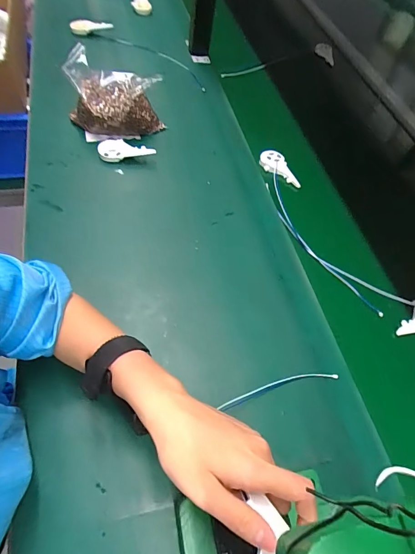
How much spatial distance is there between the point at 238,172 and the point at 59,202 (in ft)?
1.00

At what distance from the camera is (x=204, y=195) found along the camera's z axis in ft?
1.94

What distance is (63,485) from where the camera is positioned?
13.55 inches

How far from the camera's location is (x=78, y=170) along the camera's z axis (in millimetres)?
595

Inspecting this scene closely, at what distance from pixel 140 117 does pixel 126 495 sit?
0.58 meters

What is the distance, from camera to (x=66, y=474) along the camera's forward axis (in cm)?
35.0

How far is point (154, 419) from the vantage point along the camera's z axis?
0.26 metres

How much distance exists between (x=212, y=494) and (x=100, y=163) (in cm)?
54.4

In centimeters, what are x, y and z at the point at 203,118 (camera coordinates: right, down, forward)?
(-0.9, -32.4, 72.3)

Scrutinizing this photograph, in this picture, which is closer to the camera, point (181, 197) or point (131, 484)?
point (131, 484)

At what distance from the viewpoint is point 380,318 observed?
504mm

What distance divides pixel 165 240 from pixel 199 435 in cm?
32.9

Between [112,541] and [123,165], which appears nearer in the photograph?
[112,541]

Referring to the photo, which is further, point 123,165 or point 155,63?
point 155,63

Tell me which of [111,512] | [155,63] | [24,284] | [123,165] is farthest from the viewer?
[155,63]

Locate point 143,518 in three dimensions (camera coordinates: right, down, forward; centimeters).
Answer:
(-6.1, 23.0, 33.7)

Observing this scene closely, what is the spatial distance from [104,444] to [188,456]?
167 millimetres

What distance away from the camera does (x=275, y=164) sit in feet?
2.13

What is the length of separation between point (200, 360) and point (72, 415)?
0.15 m

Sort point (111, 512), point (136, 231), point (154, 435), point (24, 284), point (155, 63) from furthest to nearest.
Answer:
point (155, 63)
point (136, 231)
point (111, 512)
point (24, 284)
point (154, 435)

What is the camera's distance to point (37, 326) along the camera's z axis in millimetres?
318

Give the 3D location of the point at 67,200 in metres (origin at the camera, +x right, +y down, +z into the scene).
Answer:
(-0.220, -0.120, 0.556)

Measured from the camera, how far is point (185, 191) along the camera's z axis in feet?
1.96
